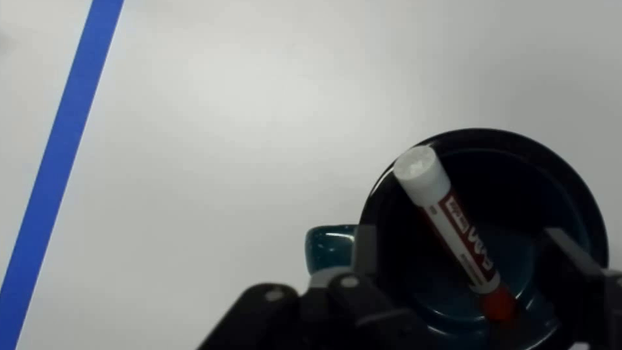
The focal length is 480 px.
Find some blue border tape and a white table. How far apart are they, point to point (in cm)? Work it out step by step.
Blue border tape: at (58, 161), depth ≈ 32.7 cm
White table: at (241, 161), depth ≈ 31.0 cm
Offset in the image plane ≈ 13.0 cm
Depth offset = 32.7 - 31.0 = 1.7 cm
Distance = √(offset in the image plane² + depth offset²) = √(13.0² + 1.7²) = 13.1 cm
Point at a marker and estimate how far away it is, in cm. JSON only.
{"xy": [452, 225], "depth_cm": 20.3}
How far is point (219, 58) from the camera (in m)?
0.320
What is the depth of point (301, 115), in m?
0.309
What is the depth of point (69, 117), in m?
0.330
